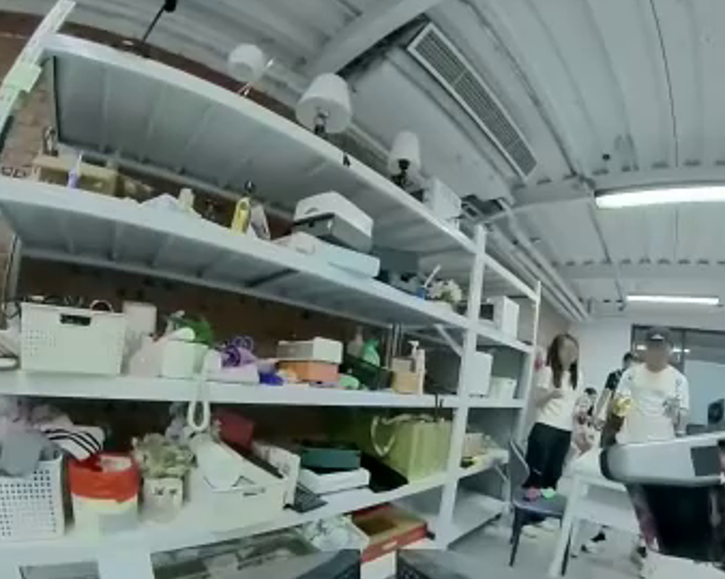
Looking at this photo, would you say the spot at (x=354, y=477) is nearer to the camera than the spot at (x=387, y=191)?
yes

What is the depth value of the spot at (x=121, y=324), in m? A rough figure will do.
around 0.6 m

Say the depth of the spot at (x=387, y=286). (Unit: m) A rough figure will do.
around 1.2 m

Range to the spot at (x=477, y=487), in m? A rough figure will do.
around 2.2 m

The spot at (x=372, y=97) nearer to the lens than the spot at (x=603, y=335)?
yes

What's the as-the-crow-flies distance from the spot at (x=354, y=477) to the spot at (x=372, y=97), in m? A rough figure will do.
around 1.8 m

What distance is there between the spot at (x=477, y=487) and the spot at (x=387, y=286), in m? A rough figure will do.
around 2.0 m

